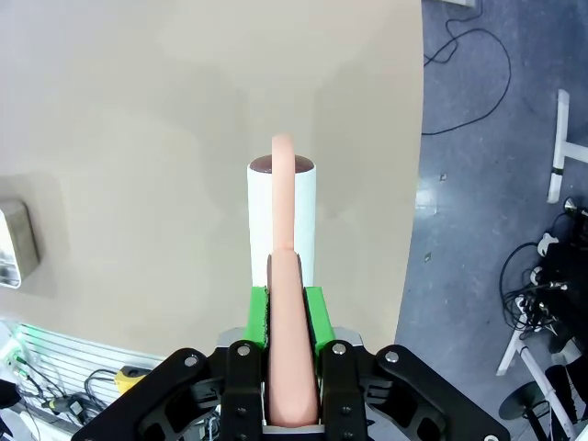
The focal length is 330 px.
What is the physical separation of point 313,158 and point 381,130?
73mm

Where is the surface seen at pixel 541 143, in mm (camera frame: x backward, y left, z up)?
(-1098, -1036, 348)

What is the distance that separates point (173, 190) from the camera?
0.348 m

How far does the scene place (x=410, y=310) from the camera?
4.584 feet

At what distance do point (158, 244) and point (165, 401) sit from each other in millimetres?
316

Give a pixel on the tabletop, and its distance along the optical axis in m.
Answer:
(138,138), 0.330 m

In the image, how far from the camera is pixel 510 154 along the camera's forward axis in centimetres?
113.5

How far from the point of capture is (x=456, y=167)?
1.181 metres

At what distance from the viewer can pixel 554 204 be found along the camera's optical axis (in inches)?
46.48

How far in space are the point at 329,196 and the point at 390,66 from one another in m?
0.144

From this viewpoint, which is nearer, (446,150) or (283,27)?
(283,27)

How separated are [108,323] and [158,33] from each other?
39.3 cm

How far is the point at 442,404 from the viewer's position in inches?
3.18

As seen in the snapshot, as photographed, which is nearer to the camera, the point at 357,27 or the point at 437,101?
the point at 357,27

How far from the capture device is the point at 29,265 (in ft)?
1.221

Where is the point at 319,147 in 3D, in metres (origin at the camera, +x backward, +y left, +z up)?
(-0.321, -0.024, 0.078)

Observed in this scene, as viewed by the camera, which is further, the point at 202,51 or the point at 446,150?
the point at 446,150

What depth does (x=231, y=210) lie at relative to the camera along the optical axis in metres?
0.351
